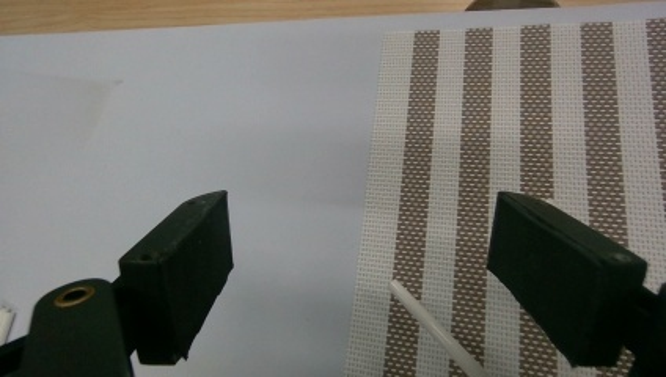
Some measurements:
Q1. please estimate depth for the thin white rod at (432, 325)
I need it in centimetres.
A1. approximately 12.4 cm

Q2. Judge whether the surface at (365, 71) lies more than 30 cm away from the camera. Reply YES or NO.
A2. NO

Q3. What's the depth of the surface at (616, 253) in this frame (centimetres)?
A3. approximately 6.1 cm

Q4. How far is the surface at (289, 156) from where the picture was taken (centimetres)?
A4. approximately 15.8 cm

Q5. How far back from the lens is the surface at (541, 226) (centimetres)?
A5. approximately 7.4 cm

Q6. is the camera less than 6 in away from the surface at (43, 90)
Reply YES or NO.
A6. NO

